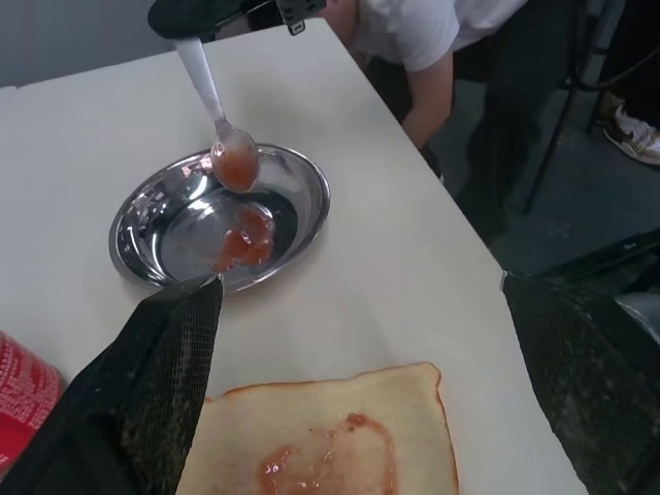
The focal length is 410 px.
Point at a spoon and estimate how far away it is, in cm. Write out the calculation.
Pixel: (234, 155)
Endpoints: (198, 38), (245, 191)
Apparent span = sqrt((245 - 198)^2 + (191 - 38)^2) = 160 px
True span: about 8.8 cm
Depth = focal length * true span / apparent span = 410 * 8.8 / 160 = 22.6 cm
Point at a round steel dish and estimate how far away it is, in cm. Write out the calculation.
Pixel: (170, 226)
Endpoints: (110, 234), (328, 209)
Apparent span = sqrt((328 - 110)^2 + (234 - 209)^2) = 219 px
True span: about 13.6 cm
Depth = focal length * true span / apparent span = 410 * 13.6 / 219 = 25.5 cm
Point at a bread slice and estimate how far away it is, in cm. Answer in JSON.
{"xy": [367, 433], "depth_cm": 16.6}
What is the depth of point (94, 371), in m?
0.060
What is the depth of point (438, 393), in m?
0.174
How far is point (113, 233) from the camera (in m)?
0.250
